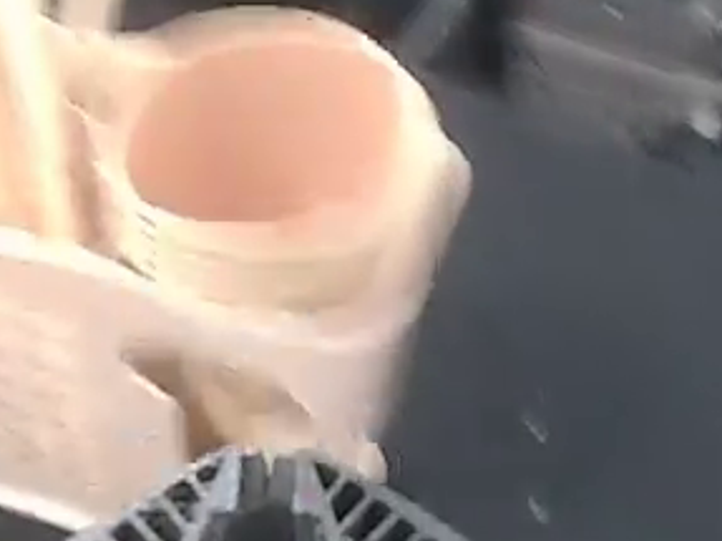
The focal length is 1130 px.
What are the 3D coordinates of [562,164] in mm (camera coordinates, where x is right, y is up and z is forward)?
(87, 46, 489)

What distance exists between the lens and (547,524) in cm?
38.8

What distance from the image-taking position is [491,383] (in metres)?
0.420

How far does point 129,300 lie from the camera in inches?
10.84

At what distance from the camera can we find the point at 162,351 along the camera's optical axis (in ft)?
0.958

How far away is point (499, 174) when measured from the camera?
483mm

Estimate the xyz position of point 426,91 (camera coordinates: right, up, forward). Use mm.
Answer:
(29, 80, 511)

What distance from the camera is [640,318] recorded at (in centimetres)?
44.3

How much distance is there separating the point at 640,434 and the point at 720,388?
0.132 feet

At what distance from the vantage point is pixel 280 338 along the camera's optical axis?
28.0 cm

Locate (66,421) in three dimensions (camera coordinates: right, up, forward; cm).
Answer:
(-8.6, -4.4, 33.3)

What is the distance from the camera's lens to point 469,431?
408 millimetres

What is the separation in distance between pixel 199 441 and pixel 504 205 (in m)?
0.197

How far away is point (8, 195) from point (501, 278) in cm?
20.2

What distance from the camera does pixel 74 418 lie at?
330 mm

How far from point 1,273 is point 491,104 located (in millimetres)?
283

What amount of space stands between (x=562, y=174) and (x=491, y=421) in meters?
0.128

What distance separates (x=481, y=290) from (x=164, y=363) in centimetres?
18.0
